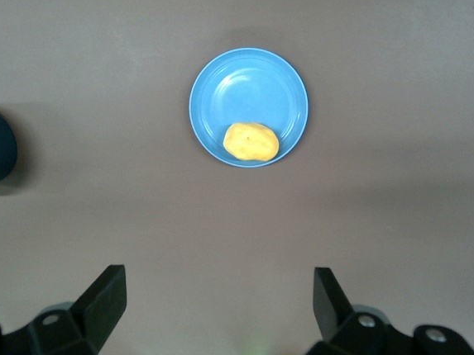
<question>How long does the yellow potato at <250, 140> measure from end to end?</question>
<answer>Around 9.1cm long.</answer>
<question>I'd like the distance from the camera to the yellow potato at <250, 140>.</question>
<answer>About 52.6cm from the camera.</answer>
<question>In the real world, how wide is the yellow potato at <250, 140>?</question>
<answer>6.1cm or so.</answer>
